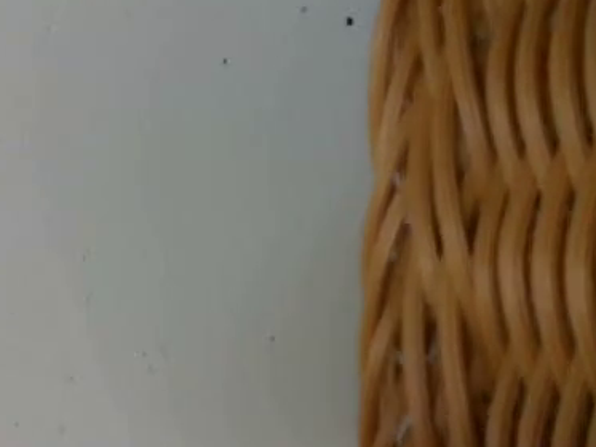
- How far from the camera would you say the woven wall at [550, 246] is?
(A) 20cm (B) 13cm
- (B) 13cm
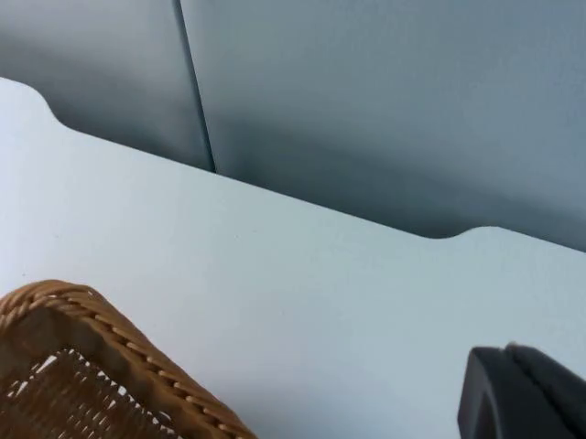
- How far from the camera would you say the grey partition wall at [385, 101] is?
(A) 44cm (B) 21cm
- (A) 44cm
